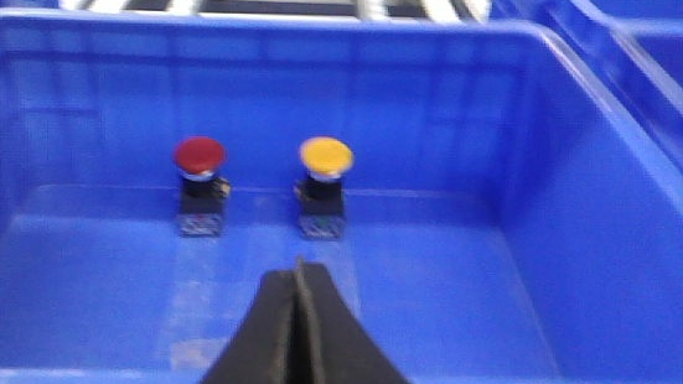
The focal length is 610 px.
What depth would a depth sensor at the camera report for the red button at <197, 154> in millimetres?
425 mm
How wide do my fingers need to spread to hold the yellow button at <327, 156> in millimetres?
38 mm
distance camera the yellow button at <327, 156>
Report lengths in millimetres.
424 mm
